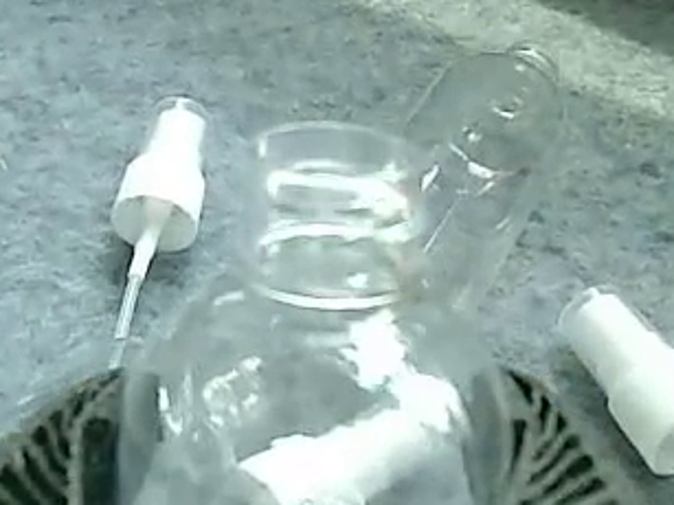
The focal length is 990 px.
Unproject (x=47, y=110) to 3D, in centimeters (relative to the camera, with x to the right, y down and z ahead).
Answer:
(-8.9, -4.3, 29.9)

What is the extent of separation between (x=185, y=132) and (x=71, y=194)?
0.037 m

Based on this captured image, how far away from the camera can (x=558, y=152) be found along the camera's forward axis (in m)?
0.294

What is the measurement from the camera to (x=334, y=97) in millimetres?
309

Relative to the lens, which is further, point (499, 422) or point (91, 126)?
point (91, 126)

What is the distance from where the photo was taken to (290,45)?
0.327 m

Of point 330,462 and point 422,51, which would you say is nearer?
point 330,462

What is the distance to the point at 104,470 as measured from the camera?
107 mm

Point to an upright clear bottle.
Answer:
(326, 308)

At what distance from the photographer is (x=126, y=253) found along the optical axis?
261mm

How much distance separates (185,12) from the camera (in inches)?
13.32

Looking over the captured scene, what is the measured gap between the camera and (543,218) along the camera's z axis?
275 mm

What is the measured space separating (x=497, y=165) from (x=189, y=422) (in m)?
0.197

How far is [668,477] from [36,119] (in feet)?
0.658

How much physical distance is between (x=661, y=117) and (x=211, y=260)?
0.482 feet

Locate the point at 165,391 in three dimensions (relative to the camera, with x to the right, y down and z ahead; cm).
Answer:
(-1.9, 1.5, 10.9)

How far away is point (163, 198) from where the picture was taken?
249mm

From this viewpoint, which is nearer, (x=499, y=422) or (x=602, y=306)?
(x=499, y=422)
